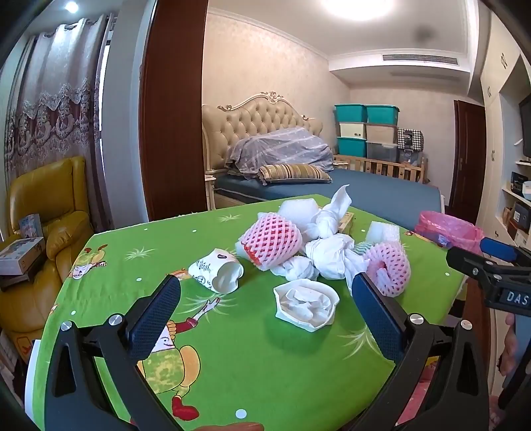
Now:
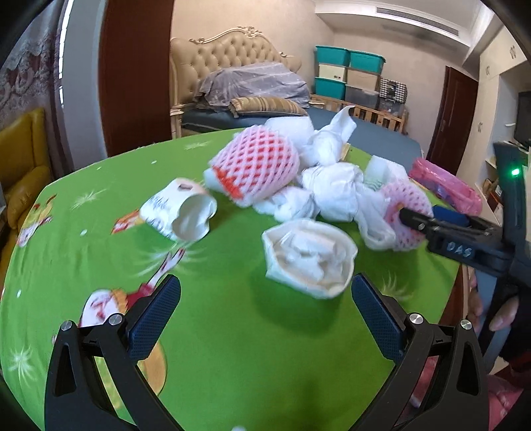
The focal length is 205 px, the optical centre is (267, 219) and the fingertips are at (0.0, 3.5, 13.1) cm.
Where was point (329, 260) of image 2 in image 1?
[317, 306]
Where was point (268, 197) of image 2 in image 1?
[280, 263]
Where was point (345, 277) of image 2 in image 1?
[328, 318]
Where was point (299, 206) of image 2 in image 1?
[301, 270]
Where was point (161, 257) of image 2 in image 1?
[203, 302]
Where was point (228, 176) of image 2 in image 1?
[251, 250]
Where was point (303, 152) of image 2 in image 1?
[307, 229]
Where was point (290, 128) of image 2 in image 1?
[298, 210]
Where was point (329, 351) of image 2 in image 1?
[314, 367]
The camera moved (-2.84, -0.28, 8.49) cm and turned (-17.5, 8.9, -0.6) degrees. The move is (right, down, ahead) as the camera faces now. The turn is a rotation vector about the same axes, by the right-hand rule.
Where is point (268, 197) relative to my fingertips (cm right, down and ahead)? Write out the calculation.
In image 1: (280, 263)
Lens distortion: small
Without the rotation = (280, 263) rotated by (17.5, -8.9, 0.6) degrees = (248, 200)
Parallax in x = 248 - 268 = -20 px
Pixels from centre = 248 - 267 = -19 px
Depth = (focal length × move right - pixels from centre × move ahead) / parallax = (205 × (-2.84) - (-19) × 8.49) / (-20) = (-582.2 - (-161.31)) / (-20) = -420.89 / (-20) = 21.0 cm
Right of the camera = (x - centre x) × depth / focal length = (268 - 267) × 21.0 / 205 = 0.1 cm
Down from the camera = (y - centre y) × depth / focal length = (197 - 219) × 21.0 / 205 = -2.3 cm
From the fingertips = (right, down, depth) - fingertips = (0.1, -2.3, 21.0) - (0.0, 3.5, 13.1) = (0.1, -5.8, 7.9) cm
If I closed now, would that point be between the fingertips? no
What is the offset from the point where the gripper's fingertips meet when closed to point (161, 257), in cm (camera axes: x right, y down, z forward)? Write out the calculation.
In image 1: (203, 302)
Lens distortion: too large to triangulate
Depth ≈ 17.0 cm
Right of the camera ≈ -9.8 cm
Down from the camera ≈ 3.5 cm
From the fingertips = (right, down, depth) - fingertips = (-9.8, 3.5, 17.0) - (0.0, 3.5, 13.1) = (-9.8, 0.0, 3.9) cm
If I closed now, would that point be between the fingertips? no
